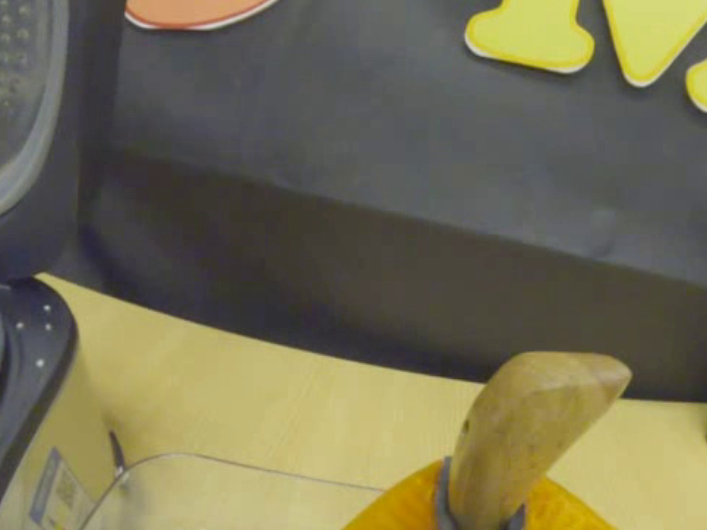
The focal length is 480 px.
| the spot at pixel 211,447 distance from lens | 32.8 centimeters |
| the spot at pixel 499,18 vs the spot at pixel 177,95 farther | The spot at pixel 177,95 |
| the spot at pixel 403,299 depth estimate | 48.2 centimeters |
